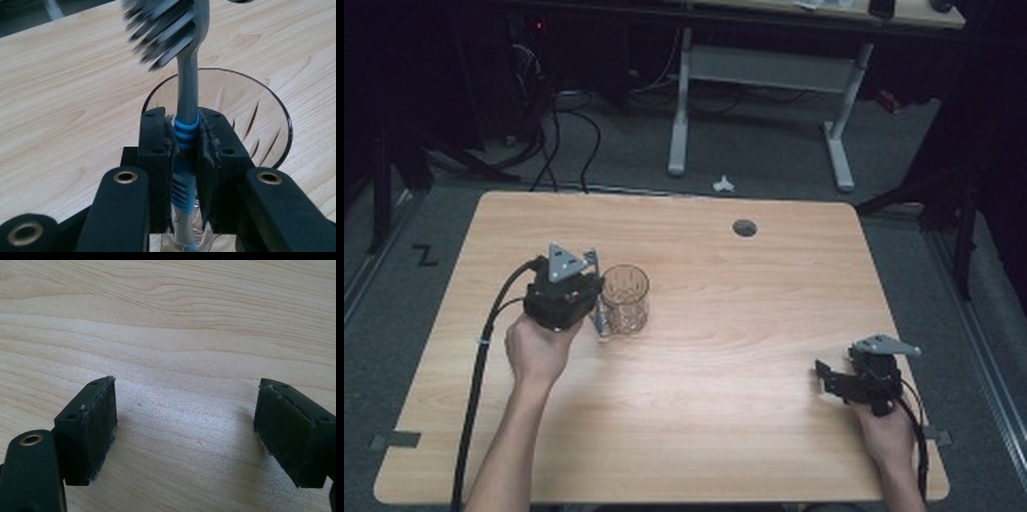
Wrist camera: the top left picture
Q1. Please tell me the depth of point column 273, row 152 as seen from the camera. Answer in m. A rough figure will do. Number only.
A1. 0.16

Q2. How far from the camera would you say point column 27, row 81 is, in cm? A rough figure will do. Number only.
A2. 31

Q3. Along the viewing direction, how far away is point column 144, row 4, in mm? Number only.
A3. 75

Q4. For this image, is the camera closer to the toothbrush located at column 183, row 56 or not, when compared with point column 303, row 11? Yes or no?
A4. yes

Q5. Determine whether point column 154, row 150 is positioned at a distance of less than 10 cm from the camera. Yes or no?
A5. yes

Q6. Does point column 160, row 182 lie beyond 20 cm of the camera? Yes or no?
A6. no

